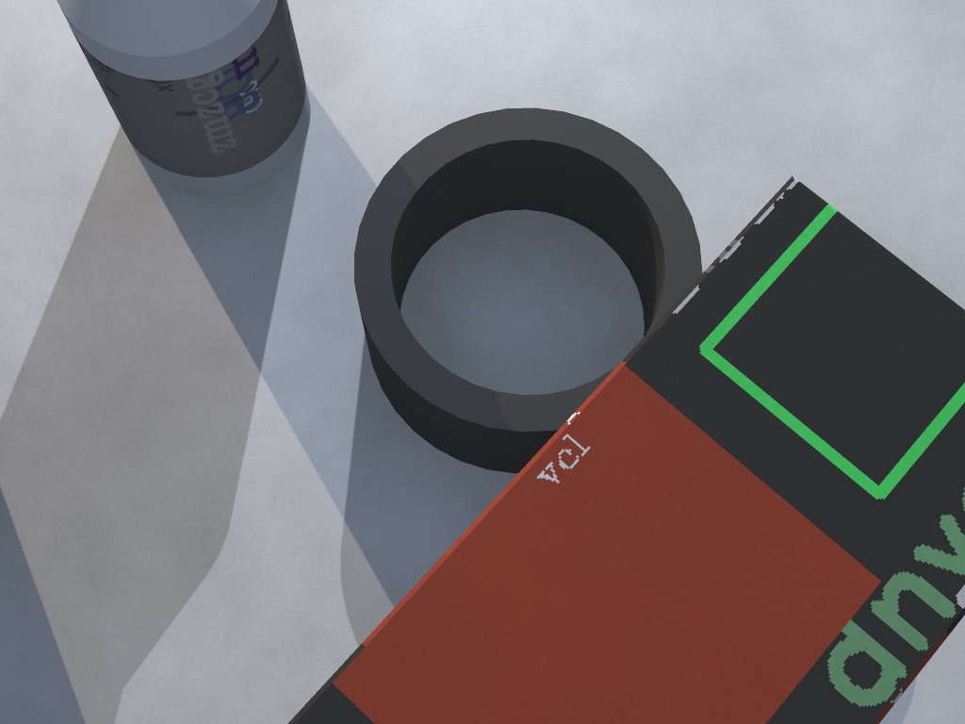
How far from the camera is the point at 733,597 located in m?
0.190

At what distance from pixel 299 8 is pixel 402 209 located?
11.4cm

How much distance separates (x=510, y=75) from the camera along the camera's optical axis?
1.462 feet

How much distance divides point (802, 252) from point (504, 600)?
0.070 m

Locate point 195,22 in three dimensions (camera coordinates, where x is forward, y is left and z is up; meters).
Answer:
(0.346, 0.073, 0.087)

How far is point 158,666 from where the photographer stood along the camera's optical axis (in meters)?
0.386

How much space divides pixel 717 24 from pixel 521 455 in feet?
0.557

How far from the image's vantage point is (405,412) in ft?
1.298

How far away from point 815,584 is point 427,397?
0.600 feet

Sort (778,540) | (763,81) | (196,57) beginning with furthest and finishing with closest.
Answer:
(763,81)
(196,57)
(778,540)

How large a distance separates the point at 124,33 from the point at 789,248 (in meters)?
0.208

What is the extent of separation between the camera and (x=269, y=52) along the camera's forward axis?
37.7cm

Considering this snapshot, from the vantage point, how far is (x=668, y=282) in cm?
37.2

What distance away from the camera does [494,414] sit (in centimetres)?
36.0

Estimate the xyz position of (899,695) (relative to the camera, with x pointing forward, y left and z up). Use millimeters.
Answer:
(186, -58, -46)

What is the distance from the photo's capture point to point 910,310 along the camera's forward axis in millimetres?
203

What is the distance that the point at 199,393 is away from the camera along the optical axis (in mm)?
411

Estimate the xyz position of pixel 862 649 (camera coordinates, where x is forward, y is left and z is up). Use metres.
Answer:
(0.188, -0.053, -0.040)

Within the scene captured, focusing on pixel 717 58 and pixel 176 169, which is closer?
pixel 176 169

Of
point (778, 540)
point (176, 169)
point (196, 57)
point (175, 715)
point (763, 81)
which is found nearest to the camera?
point (778, 540)

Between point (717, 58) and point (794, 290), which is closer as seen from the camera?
point (794, 290)

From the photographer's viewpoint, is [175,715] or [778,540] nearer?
[778,540]

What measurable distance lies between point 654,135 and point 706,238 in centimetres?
3.9
